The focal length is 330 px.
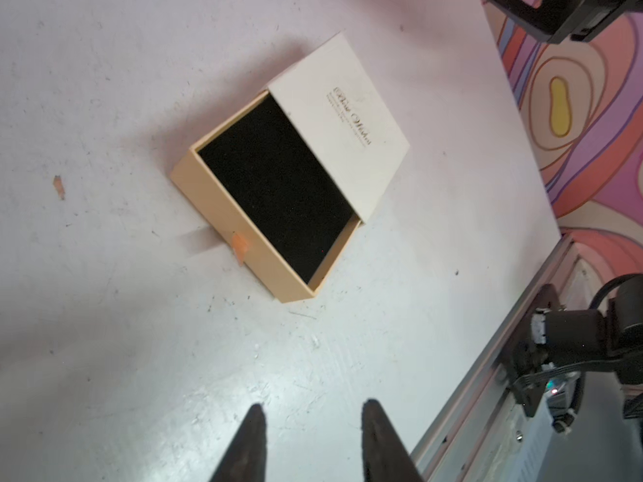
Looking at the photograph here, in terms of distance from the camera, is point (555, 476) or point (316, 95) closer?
point (316, 95)

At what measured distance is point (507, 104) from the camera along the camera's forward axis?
1.748 feet

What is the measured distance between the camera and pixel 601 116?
1.794 ft

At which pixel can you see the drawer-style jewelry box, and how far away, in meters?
(345,113), 0.208 meters

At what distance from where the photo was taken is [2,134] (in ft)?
0.40

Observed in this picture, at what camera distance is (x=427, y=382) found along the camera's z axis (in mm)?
262

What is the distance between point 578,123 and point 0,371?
29.52 inches

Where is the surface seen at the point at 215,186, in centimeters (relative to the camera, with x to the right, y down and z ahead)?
(-4.6, -2.2, 14.1)

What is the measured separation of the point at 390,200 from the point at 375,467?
0.739 feet

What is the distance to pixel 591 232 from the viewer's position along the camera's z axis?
0.60m

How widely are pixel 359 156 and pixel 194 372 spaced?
14.8cm

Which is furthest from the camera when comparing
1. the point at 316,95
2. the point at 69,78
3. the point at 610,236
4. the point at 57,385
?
the point at 610,236

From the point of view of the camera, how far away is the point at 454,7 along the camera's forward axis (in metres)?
0.47

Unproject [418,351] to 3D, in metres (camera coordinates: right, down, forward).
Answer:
(0.076, 0.081, 0.262)

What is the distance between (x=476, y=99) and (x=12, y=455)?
1.722 ft

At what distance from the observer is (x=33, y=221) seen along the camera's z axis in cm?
12.3

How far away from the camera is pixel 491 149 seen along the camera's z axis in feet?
1.47
